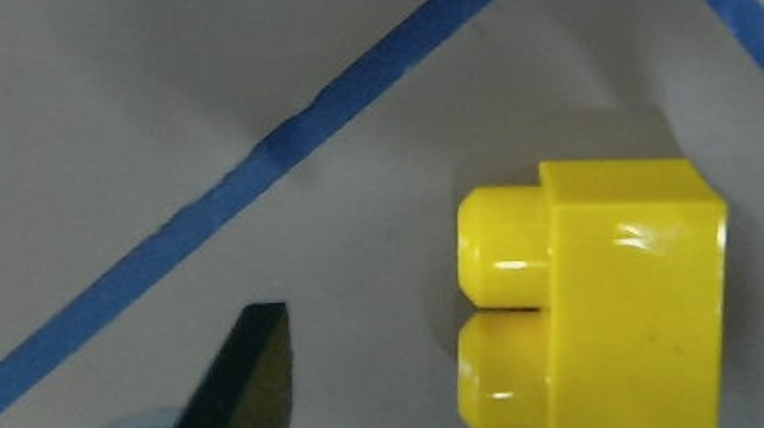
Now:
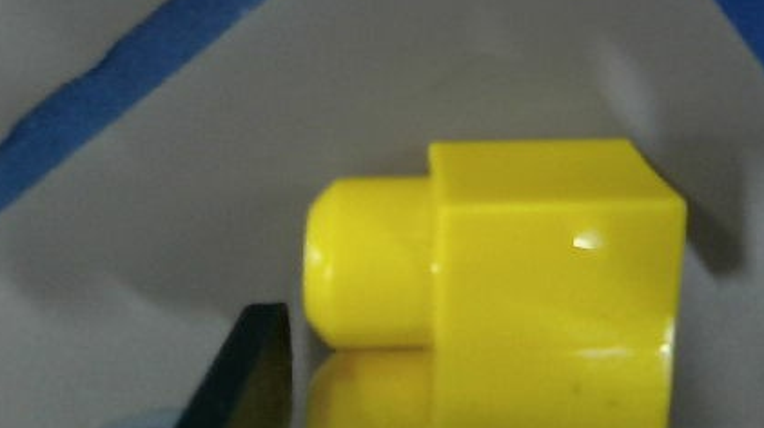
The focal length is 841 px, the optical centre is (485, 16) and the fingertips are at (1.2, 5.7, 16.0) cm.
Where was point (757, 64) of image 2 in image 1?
out of view
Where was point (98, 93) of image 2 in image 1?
[309, 126]
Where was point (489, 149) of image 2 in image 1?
[583, 165]
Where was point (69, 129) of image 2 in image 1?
[289, 151]
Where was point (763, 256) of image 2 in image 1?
out of view
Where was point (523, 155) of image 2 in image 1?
[609, 170]
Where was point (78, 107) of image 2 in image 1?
[295, 136]
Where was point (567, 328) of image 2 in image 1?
[643, 295]
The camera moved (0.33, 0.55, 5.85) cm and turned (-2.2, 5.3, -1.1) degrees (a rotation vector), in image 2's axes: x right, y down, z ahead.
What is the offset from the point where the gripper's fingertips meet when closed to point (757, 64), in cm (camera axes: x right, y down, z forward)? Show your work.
Match in image 1: out of view, so can't triangulate
Estimated depth ≈ 16.1 cm
Right of the camera = (x - centre x) · depth / focal length = (757 - 485) · 16.1 / 841 = 5.2 cm
Down from the camera = (y - centre y) · depth / focal length = (64 - 16) · 16.1 / 841 = 0.9 cm
Offset = (right, down, depth) - fingertips = (5.2, 0.9, 16.1) - (1.2, 5.7, 16.0) = (4.0, -4.8, 0.1) cm
Between the fingers? no
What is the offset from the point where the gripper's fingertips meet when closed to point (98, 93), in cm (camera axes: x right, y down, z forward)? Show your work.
Match in image 1: (309, 126)
Lens distortion: small
Without the rotation = (309, 126) rotated by (2.2, -5.3, 1.1) degrees = (225, 91)
Disparity in x = 225 - 98 = 127 px
Pixels from centre = 225 - 485 = -260 px
Depth = (focal length · move right - pixels from centre · move ahead) / disparity = (841 · 0.33 - (-260) · 5.85) / 127 = (277.53 - (-1521)) / 127 = 1798.53 / 127 = 14.2 cm
Right of the camera = (x - centre x) · depth / focal length = (98 - 485) · 14.2 / 841 = -6.5 cm
Down from the camera = (y - centre y) · depth / focal length = (93 - 16) · 14.2 / 841 = 1.3 cm
Offset = (right, down, depth) - fingertips = (-6.5, 1.3, 14.2) - (1.2, 5.7, 16.0) = (-7.7, -4.4, -1.8) cm
Between the fingers? no
